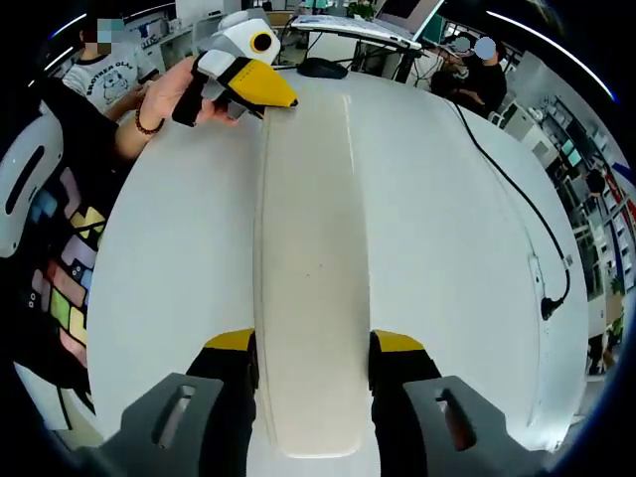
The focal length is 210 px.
[request] Say how far pixel (x=174, y=221) is from pixel (x=336, y=265).
1) 15.6 centimetres
2) 32.4 centimetres
3) 67.4 centimetres
4) 7.5 centimetres
[reply] 1) 15.6 centimetres
[request] Which is the closer of the two, pixel (x=253, y=153) or pixel (x=354, y=243)?
1) pixel (x=354, y=243)
2) pixel (x=253, y=153)
[reply] 1) pixel (x=354, y=243)
[request] Depth-wise, which is further back, pixel (x=326, y=85) or pixel (x=336, y=265)?
1) pixel (x=336, y=265)
2) pixel (x=326, y=85)
[reply] 2) pixel (x=326, y=85)
[request] Any idea how far pixel (x=491, y=272) is from pixel (x=253, y=153)?
1) 6.4 centimetres
2) 29.7 centimetres
3) 13.8 centimetres
[reply] 2) 29.7 centimetres
[request] What's the as-the-crow-flies distance from pixel (x=326, y=85) to pixel (x=172, y=108)?
1) 17.0 centimetres
2) 25.9 centimetres
3) 39.6 centimetres
4) 11.1 centimetres
[reply] 2) 25.9 centimetres
